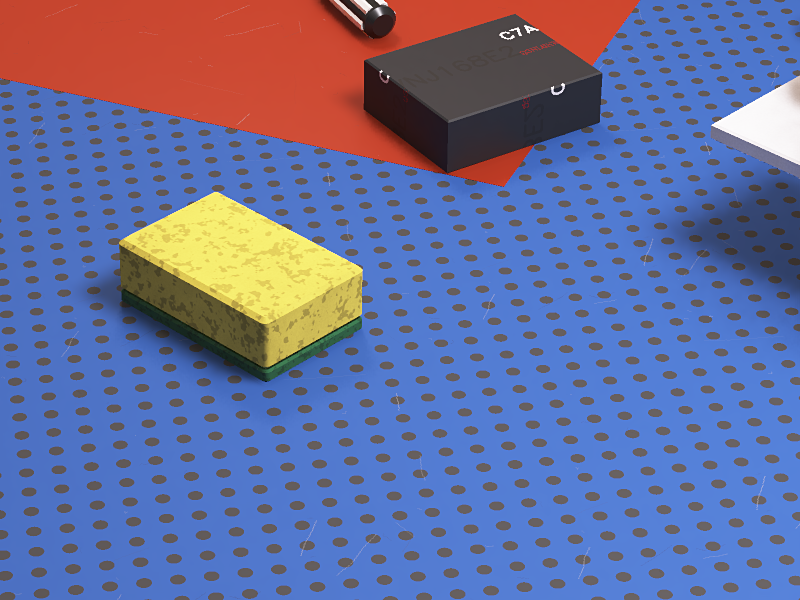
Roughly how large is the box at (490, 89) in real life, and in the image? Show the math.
True span ~ 9.9 cm
Edge pixels: (382, 123), (585, 61)
Apparent span = sqrt((585 - 382)**2 + (123 - 61)**2) = 212 px
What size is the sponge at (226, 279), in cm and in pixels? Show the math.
True span ~ 9.8 cm
Edge pixels: (137, 232), (341, 339)
Apparent span = sqrt((341 - 137)**2 + (339 - 232)**2) = 230 px
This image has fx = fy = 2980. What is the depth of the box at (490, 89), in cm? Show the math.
Distance = focal length * true span / apparent span = 2980 * 9.9 / 212 = 139.2 cm
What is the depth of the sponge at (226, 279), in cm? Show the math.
Distance = focal length * true span / apparent span = 2980 * 9.8 / 230 = 127.0 cm
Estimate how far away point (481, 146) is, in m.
1.37
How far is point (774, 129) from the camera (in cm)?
126.1
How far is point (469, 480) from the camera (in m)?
1.17
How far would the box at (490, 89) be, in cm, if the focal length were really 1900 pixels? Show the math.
Distance = focal length * true span / apparent span = 1900 * 9.9 / 212 = 88.7 cm
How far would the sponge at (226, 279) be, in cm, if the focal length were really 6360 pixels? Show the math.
Distance = focal length * true span / apparent span = 6360 * 9.8 / 230 = 271.0 cm
